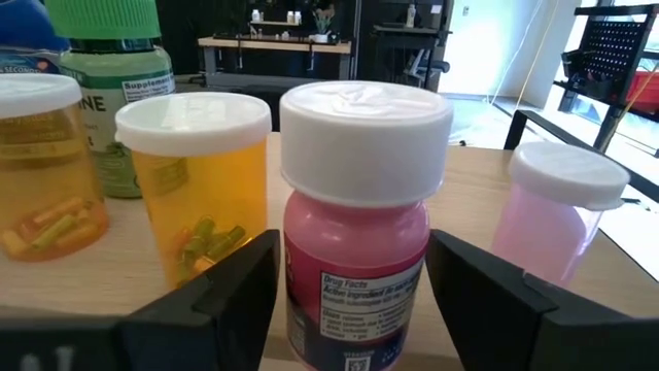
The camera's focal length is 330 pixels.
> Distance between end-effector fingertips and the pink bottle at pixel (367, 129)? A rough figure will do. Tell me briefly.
roughly 6 cm
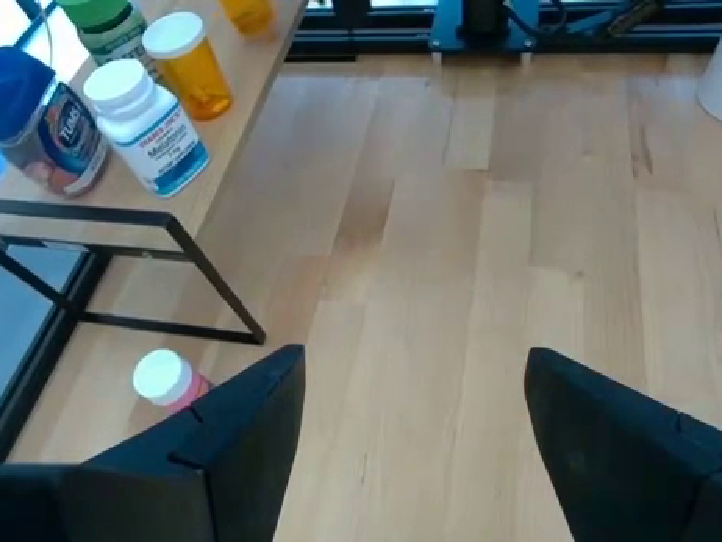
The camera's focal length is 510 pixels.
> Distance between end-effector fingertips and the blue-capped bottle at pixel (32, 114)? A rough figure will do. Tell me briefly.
roughly 34 cm
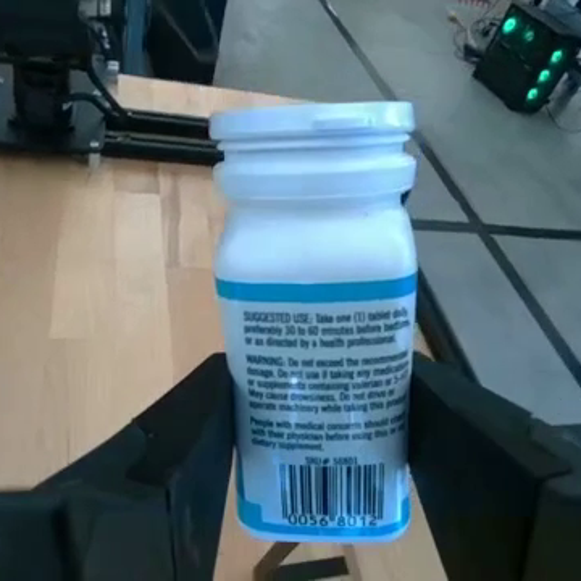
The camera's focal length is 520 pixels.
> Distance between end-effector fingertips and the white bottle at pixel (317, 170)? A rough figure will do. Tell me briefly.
roughly 5 cm
